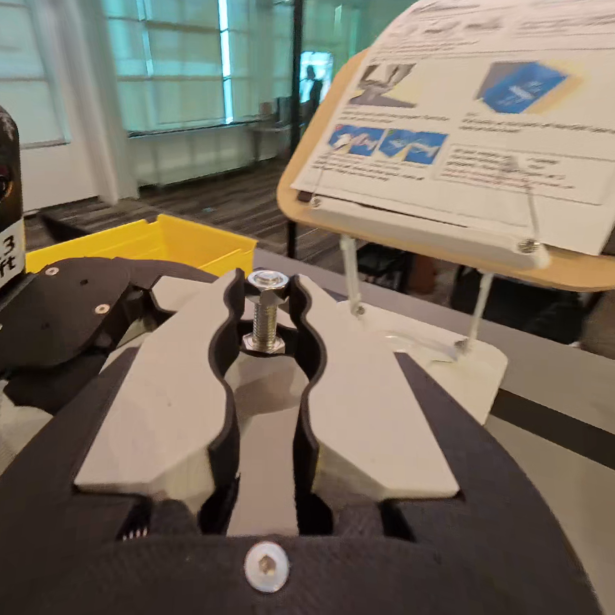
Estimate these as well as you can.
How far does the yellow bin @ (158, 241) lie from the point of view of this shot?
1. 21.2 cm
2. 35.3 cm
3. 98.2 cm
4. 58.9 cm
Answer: 4
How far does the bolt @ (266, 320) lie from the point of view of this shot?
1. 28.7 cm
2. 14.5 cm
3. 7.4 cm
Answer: 2
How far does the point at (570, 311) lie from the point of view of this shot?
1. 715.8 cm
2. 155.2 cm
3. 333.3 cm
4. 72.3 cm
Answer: 2
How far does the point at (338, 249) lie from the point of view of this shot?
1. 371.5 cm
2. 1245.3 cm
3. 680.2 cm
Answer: 1
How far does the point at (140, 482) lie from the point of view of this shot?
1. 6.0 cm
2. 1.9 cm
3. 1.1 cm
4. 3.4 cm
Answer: 1
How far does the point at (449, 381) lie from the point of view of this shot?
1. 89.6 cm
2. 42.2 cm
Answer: 2
